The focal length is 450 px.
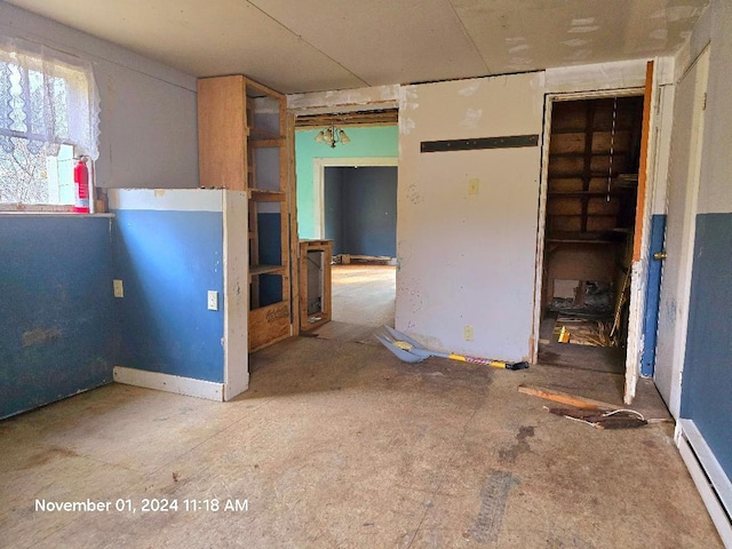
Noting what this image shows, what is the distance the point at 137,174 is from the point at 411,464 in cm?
278

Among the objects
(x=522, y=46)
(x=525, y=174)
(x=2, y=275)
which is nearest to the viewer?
(x=2, y=275)

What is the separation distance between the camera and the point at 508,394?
312 cm

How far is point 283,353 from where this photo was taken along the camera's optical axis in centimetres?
398

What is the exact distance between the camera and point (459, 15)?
2.57 meters

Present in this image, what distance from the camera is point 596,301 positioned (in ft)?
19.3

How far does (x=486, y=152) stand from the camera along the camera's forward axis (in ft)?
12.2

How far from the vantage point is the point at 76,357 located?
2.96 meters

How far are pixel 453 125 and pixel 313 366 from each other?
2317mm

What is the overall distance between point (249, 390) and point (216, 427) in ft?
1.83

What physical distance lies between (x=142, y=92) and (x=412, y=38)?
2010 mm

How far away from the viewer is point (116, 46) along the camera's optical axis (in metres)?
3.10

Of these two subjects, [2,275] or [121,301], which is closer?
[2,275]

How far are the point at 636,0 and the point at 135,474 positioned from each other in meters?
3.40

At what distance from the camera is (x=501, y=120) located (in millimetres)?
3643

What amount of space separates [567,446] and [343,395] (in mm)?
1398

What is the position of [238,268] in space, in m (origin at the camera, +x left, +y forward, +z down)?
(0.84, 2.96, -0.04)

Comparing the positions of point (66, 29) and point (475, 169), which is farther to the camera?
point (475, 169)

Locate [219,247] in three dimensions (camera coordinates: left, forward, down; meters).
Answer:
(0.93, 2.84, -0.17)

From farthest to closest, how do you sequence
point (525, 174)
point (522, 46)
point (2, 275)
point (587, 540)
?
point (525, 174), point (522, 46), point (2, 275), point (587, 540)

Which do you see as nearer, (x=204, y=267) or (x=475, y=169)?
(x=204, y=267)

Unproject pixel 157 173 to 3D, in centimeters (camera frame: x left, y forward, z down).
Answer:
(163, 352, -79)

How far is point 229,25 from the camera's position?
9.06 feet
